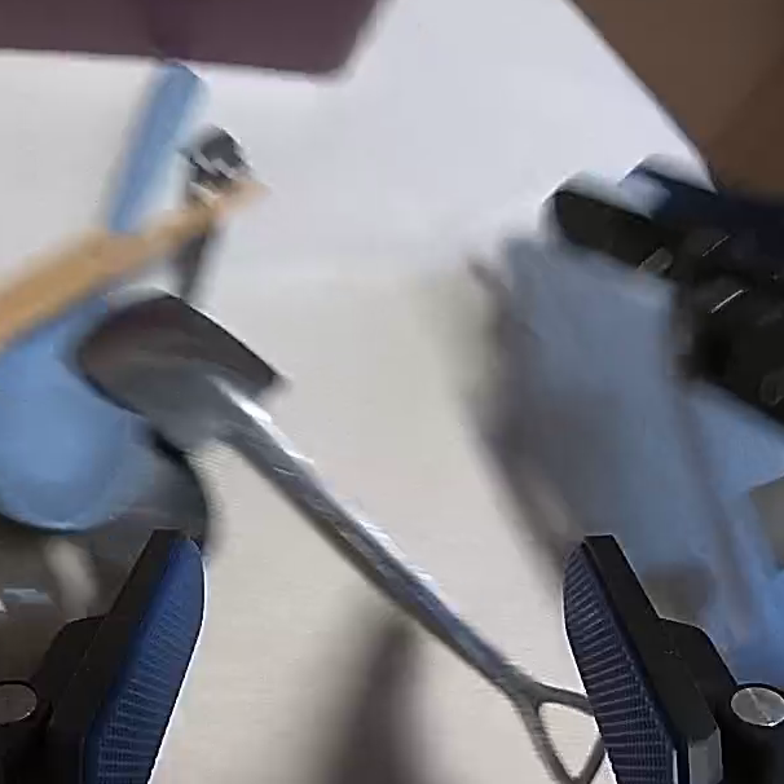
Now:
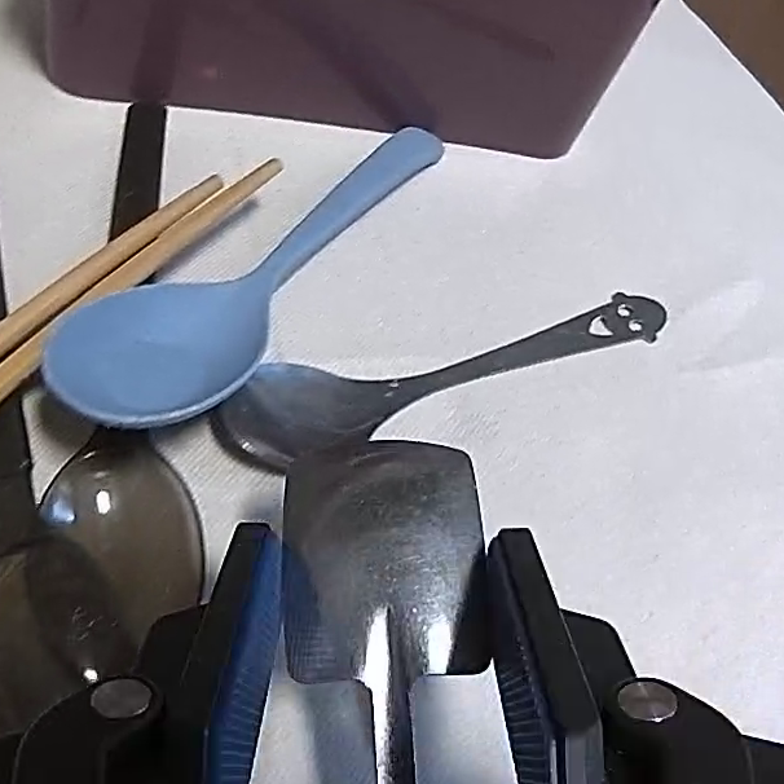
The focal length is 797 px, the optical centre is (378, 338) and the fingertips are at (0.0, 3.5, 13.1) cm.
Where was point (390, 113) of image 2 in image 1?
[165, 43]
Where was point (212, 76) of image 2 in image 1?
out of view
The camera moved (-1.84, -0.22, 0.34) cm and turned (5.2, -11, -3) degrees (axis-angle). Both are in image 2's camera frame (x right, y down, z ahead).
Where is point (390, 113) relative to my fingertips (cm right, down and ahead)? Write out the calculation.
In image 1: (165, 43)
Lens distortion: too large to triangulate
Estimated depth ≈ 23.9 cm
Right of the camera ≈ 0.3 cm
Down from the camera ≈ -7.0 cm
From the fingertips = (right, down, depth) - fingertips = (0.3, -7.0, 23.9) - (0.0, 3.5, 13.1) = (0.3, -10.5, 10.8) cm
Would closing now pinch that exact spot? no
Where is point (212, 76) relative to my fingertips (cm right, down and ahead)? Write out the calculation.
In image 1: out of view, so can't triangulate
Estimated depth ≈ 22.0 cm
Right of the camera ≈ -4.8 cm
Down from the camera ≈ -7.6 cm
From the fingertips = (right, down, depth) - fingertips = (-4.8, -7.6, 22.0) - (0.0, 3.5, 13.1) = (-4.8, -11.1, 8.9) cm
Would closing now pinch that exact spot? no
